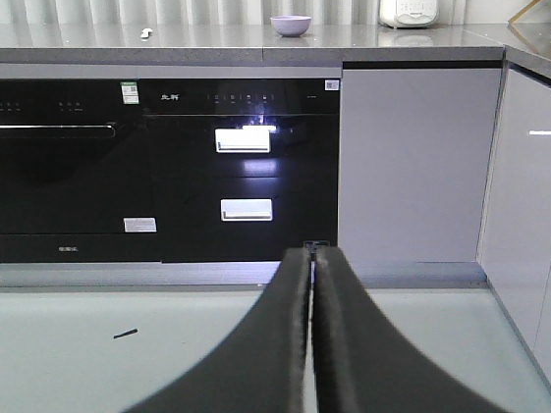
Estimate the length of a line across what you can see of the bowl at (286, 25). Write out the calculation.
Physical size ~ 11.5 cm
Endpoints: (272, 25), (308, 25)
Size in the image = 308 - 272 = 36 px
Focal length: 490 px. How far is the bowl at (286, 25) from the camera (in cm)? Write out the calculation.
Distance from the camera = focal length * physical size / size in the image = 490 * 11.5 / 36 = 156.5 cm
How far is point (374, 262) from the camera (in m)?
1.65
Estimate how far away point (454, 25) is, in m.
1.90
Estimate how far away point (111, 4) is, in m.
1.98
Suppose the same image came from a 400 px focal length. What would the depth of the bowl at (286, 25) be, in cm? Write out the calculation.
Distance from the camera = focal length * physical size / size in the image = 400 * 11.5 / 36 = 127.8 cm
